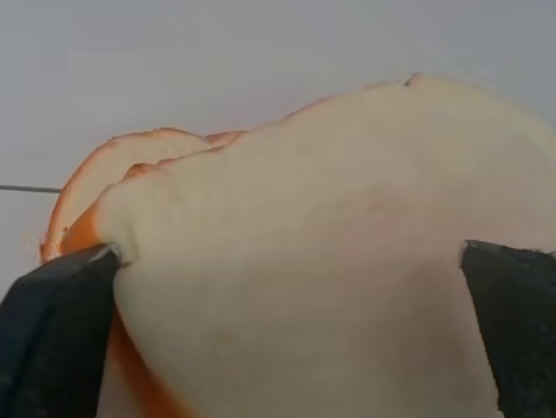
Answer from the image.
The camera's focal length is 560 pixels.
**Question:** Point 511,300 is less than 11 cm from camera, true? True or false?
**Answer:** true

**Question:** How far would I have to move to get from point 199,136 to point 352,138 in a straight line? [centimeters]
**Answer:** ~3.6 cm

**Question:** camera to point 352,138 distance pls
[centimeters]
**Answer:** Approximately 12.5 cm.

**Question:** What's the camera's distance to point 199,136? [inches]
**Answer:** The camera is 5.2 in from point 199,136.

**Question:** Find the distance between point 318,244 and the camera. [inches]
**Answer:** Roughly 4.2 in.

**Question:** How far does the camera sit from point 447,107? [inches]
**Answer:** Depth: 5.5 in.

